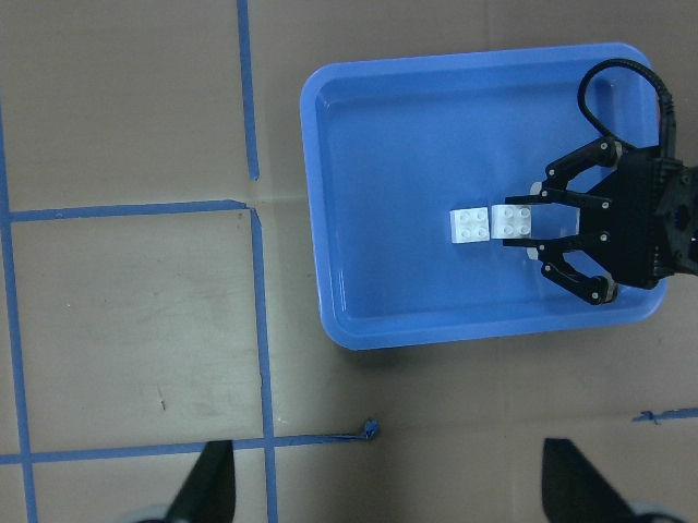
shift to point the gripper at the blue tray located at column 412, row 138: Right 4.5cm / up 14.1cm
forward distance from the gripper tips along the approach axis to the blue tray: 35.6cm
